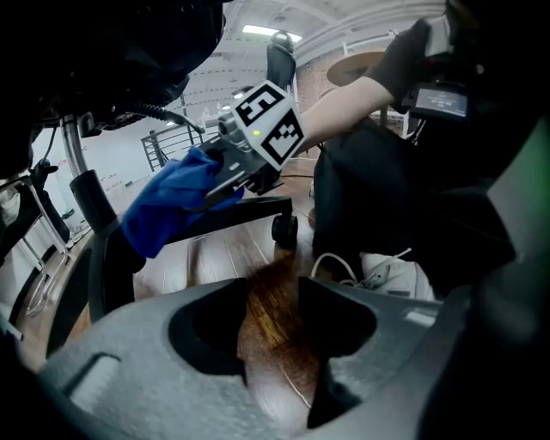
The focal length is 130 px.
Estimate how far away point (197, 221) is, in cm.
16.6
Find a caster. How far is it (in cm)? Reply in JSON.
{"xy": [285, 225], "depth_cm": 23.8}
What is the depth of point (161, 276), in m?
0.232
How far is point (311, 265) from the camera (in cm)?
22.5
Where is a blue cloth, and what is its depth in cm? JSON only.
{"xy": [155, 217], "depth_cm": 11.2}
